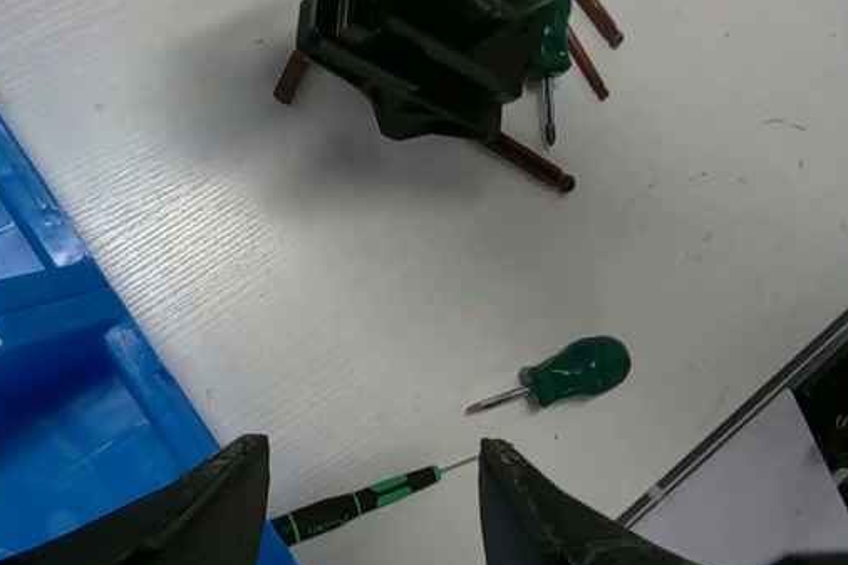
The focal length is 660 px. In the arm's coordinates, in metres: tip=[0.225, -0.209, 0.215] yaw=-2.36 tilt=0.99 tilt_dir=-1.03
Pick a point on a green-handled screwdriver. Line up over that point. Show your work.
Green-handled screwdriver: pixel (592, 364)
Spot straight below the gripper: (257, 434)
Gap right in the picture ≈ 0.181 m
Gap up in the picture ≈ 0.039 m
Picture right, in the arm's axes = (cos(yaw), sin(yaw)) = (cos(-2.36), sin(-2.36)) = (-0.710, -0.704)
Picture up, in the arm's axes = (-sin(yaw), cos(yaw)) = (0.704, -0.710)
Move = gap right × picture right + gap up × picture up = 0.181 × (-0.710, -0.704) + 0.039 × (0.704, -0.710) = (-0.101, -0.155) m
Goal = tip + move = (0.225, -0.209) + (-0.101, -0.155) = (0.124, -0.364) m
Length of the move = √((-0.101)² + (-0.155)²) = 0.185 m
Lined up before moving (within 0.02 m)? 0.185 ≥ 0.02, so no
